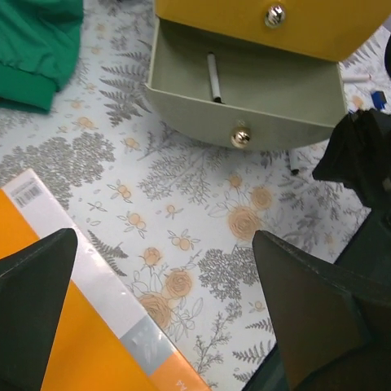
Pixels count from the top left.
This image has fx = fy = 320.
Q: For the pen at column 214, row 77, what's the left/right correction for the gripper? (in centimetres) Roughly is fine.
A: 6 centimetres right
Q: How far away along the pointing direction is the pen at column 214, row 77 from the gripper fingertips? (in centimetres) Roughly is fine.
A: 29 centimetres
